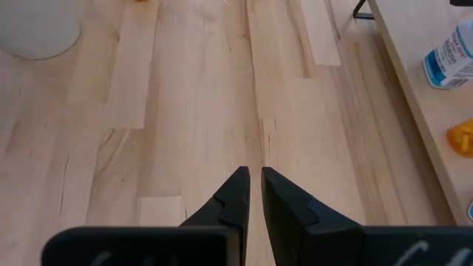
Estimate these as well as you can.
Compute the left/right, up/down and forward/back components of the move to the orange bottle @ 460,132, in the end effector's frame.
23.9 cm to the right, 3.4 cm down, 15.2 cm forward
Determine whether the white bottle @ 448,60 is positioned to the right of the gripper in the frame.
yes
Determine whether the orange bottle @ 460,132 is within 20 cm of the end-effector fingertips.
no
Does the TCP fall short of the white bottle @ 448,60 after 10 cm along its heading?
yes
